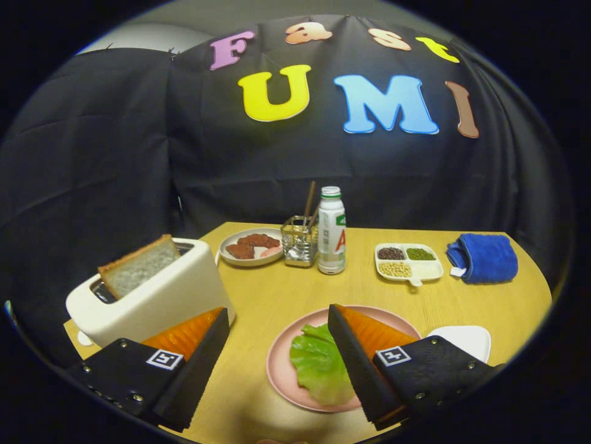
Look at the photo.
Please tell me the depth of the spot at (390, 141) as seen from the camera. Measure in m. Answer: Approx. 0.621 m
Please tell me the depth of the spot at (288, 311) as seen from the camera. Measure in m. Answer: Approx. 0.330 m
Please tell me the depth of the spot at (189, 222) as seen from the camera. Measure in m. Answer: Approx. 1.028 m
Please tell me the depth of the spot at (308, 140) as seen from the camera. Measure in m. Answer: Approx. 0.716 m
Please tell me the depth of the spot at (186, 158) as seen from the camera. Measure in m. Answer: Approx. 0.895 m
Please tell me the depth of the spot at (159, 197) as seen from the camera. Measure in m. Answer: Approx. 0.895 m
